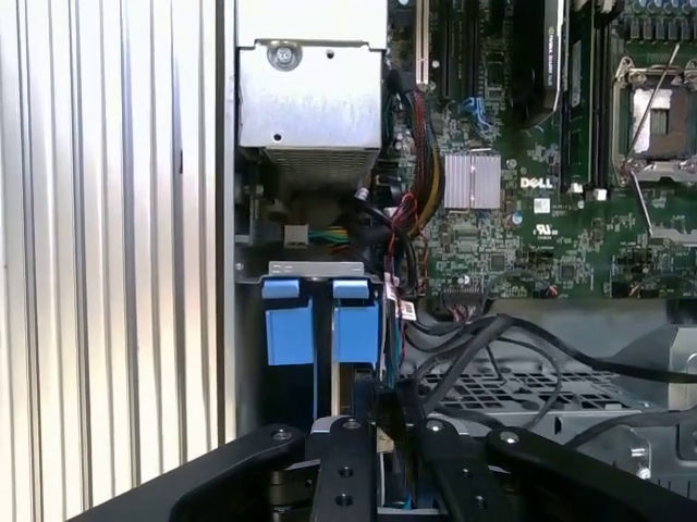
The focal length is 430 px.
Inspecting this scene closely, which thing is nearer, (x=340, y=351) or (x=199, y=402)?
(x=340, y=351)

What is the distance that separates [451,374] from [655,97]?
0.273 metres

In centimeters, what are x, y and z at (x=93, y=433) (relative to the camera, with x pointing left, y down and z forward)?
(20.8, 13.6, 34.8)

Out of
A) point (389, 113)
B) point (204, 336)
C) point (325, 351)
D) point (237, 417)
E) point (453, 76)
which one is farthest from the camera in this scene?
point (204, 336)

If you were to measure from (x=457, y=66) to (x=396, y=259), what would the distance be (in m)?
0.164

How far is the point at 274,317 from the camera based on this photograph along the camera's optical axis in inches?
7.84

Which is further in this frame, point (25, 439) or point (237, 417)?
point (25, 439)

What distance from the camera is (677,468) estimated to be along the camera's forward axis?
0.271 metres

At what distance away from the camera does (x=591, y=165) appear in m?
0.326

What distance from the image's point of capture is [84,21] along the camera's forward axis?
339 millimetres

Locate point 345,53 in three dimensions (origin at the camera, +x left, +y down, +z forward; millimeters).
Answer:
(1, -93, 188)

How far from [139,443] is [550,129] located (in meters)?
0.417

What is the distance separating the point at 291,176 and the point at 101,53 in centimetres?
21.4

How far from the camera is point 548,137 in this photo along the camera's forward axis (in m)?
0.338

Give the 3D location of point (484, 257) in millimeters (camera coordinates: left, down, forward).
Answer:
(-108, -8, 340)

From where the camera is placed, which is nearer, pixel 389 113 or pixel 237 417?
pixel 237 417

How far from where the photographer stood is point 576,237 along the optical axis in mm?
344

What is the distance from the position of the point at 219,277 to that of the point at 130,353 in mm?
213

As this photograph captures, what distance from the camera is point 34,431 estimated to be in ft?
1.132

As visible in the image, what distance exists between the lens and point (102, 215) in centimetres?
34.2

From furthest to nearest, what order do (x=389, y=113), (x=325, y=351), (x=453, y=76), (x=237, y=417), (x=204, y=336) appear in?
(x=204, y=336) > (x=453, y=76) > (x=389, y=113) > (x=325, y=351) > (x=237, y=417)

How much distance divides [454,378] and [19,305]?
1.139 ft

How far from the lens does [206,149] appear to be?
0.349 metres
